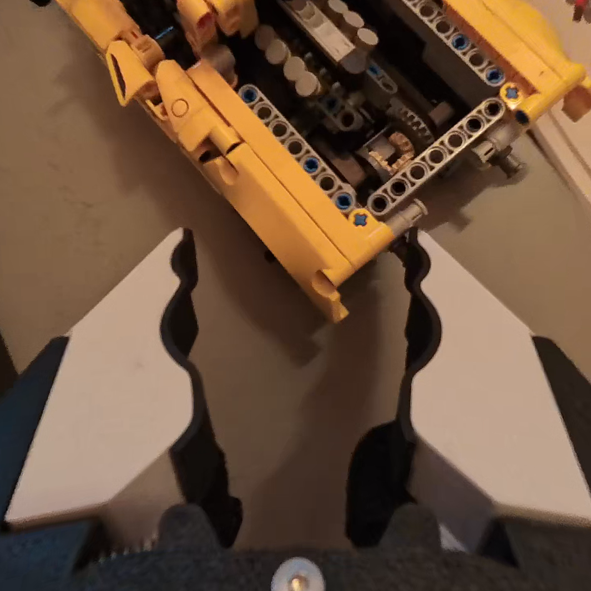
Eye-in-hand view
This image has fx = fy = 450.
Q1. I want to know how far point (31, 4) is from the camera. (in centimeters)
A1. approx. 20.5 centimeters

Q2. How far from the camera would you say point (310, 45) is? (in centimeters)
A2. approx. 15.2 centimeters

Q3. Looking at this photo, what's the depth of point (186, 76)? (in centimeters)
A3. approx. 14.5 centimeters

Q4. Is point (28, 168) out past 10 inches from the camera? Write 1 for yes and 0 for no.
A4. 0

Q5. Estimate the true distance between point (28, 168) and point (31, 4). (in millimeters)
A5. approx. 80 millimeters

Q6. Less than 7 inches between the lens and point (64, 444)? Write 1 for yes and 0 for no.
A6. 1

